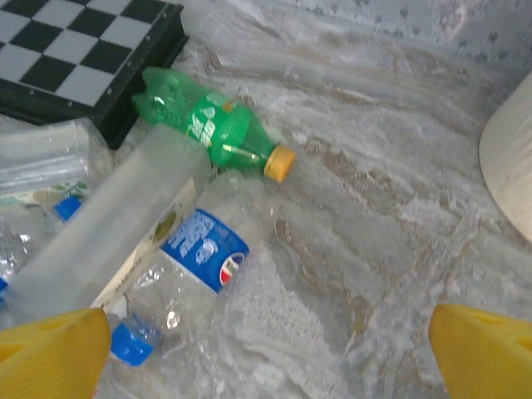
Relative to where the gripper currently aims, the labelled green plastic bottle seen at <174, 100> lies 8.2 centimeters left and 3.0 centimeters up.
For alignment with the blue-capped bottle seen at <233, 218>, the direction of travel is left.
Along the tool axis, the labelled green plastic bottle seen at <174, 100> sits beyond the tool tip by 22.7 centimeters.
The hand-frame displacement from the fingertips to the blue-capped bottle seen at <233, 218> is 2.5 centimeters left, 4.2 centimeters down and 14.0 centimeters forward.
